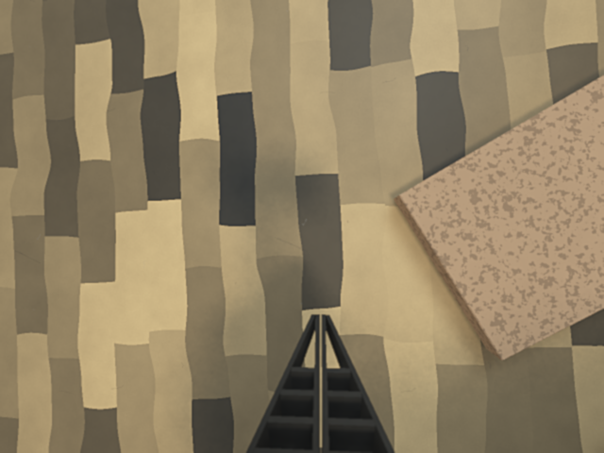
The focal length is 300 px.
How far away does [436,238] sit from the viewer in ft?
0.68

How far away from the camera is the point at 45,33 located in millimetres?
276

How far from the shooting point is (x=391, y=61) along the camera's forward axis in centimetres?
23.9

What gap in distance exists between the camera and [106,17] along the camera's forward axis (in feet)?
0.89

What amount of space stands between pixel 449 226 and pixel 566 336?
11.9cm

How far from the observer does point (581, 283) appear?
7.73 inches

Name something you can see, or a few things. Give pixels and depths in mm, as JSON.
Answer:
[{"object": "box", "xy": [522, 225], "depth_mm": 202}]

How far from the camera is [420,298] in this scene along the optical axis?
23.0cm

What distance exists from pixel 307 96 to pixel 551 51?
183mm

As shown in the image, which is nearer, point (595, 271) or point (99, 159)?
point (595, 271)

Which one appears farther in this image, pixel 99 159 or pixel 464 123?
pixel 99 159

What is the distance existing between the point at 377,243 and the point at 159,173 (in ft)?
0.62

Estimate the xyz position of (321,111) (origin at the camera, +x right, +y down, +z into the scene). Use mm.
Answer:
(15, -92, 244)

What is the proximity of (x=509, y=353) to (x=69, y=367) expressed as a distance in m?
0.34

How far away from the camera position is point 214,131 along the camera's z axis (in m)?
0.25

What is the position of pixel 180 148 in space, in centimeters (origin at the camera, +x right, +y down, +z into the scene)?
(-10.2, -6.6, 25.7)

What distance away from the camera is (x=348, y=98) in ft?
0.79

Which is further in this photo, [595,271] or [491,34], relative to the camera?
[491,34]
